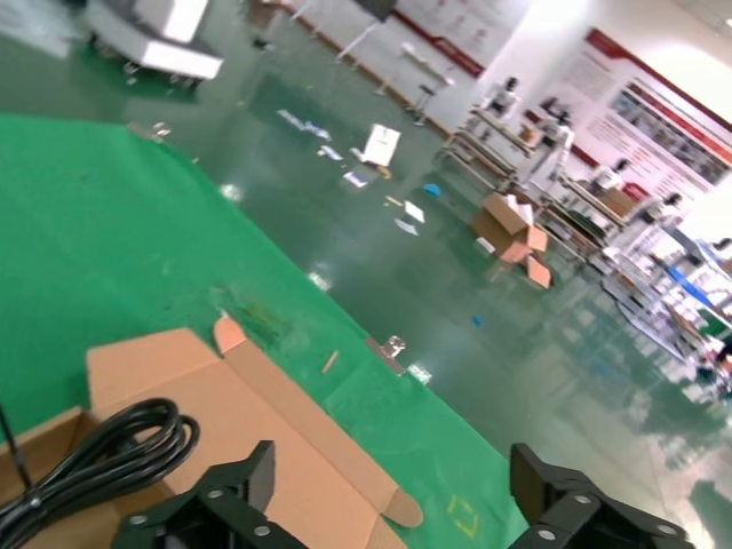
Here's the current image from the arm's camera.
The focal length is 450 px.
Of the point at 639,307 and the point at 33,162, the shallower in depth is the point at 33,162.
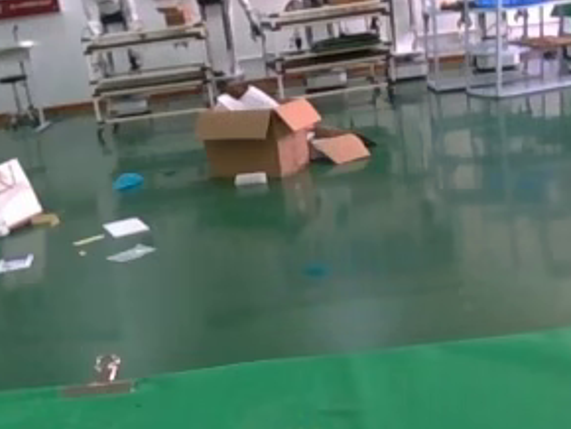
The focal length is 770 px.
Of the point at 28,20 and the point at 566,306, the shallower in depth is the point at 566,306.
